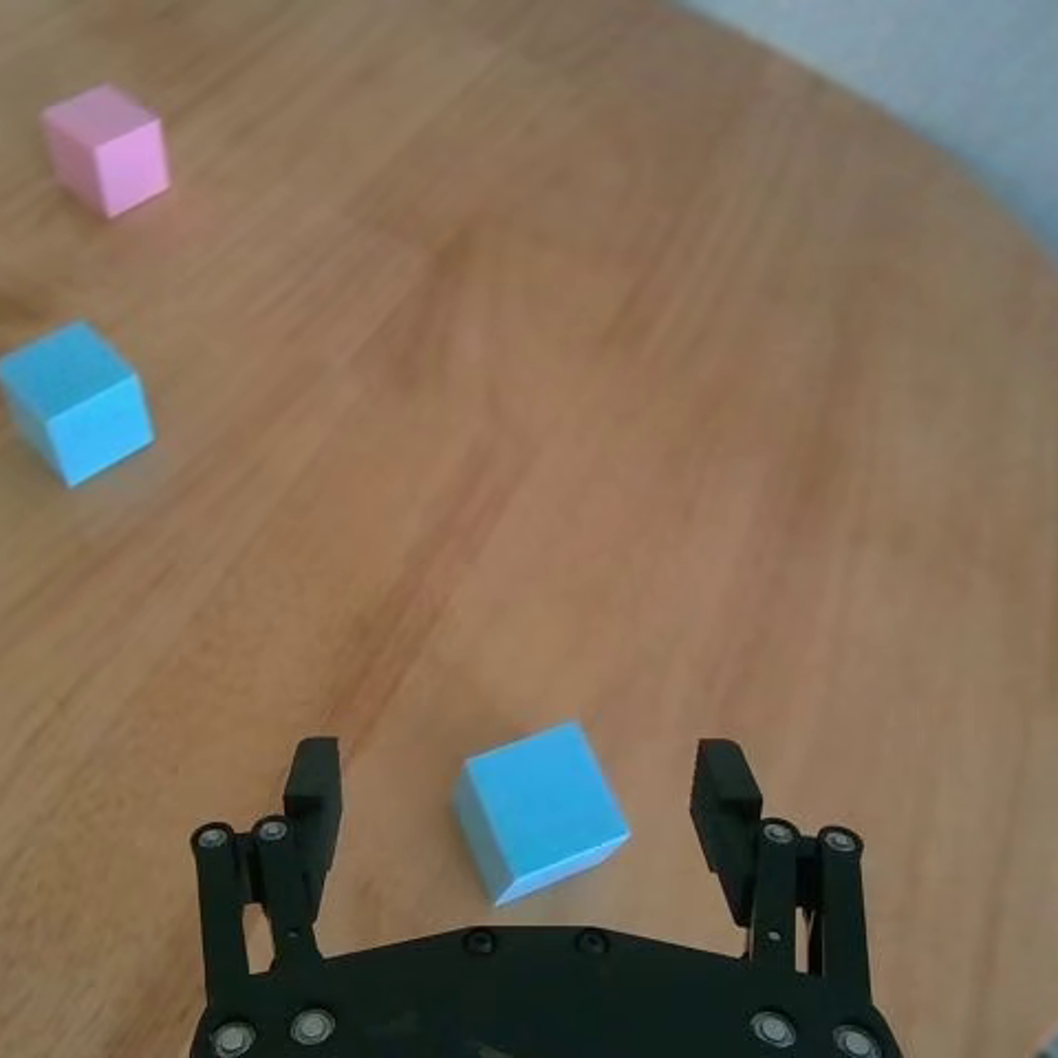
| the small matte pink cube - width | 1.8 inches. |
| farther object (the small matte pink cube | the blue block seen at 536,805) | The small matte pink cube. |
